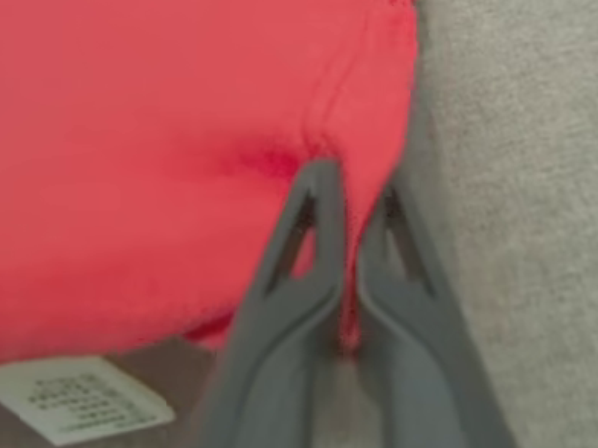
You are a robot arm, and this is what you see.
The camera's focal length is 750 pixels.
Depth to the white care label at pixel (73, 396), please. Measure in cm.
around 16.6 centimeters
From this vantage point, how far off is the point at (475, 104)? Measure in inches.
around 7.4 inches
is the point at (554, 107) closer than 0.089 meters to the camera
no
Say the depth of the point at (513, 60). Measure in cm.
around 19.5 centimeters
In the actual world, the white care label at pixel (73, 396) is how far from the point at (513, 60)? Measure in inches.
around 5.3 inches
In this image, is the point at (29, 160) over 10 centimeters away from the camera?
yes
